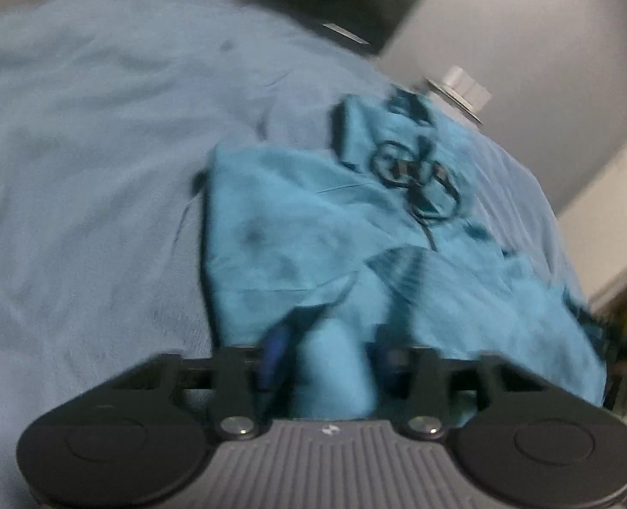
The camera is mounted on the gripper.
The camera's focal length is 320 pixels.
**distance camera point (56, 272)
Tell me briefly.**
It's 163 millimeters away.

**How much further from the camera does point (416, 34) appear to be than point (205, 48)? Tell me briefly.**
About 1034 millimeters.

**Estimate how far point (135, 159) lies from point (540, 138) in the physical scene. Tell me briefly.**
That's roughly 2431 millimeters.

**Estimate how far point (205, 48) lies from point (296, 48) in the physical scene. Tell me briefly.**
About 293 millimeters, straight-line.

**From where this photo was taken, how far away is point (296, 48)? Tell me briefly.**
Maybe 651 millimeters.

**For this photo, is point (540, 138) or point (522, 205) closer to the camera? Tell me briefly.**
Point (522, 205), it seems.

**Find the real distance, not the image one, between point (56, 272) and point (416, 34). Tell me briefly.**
Somewhere around 2005 millimeters.

